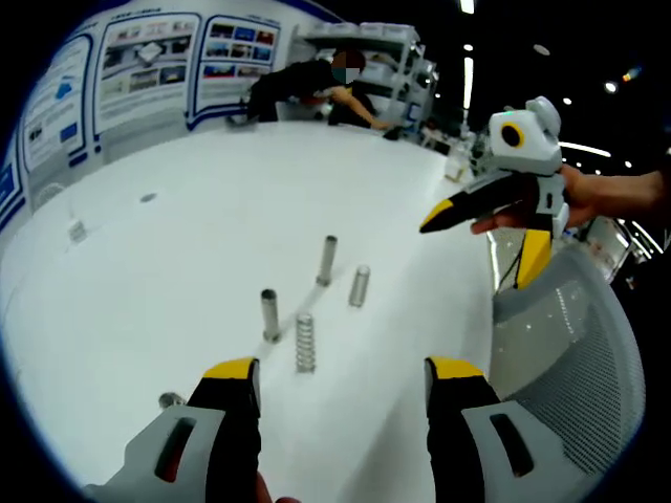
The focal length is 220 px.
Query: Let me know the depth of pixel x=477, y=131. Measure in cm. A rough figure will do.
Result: roughly 431 centimeters
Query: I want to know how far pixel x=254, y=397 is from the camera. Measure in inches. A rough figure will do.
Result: roughly 3 inches
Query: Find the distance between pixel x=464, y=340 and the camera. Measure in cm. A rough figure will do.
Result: roughly 21 centimeters
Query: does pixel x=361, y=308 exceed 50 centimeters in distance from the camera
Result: no
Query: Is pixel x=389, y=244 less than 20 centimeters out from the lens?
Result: no
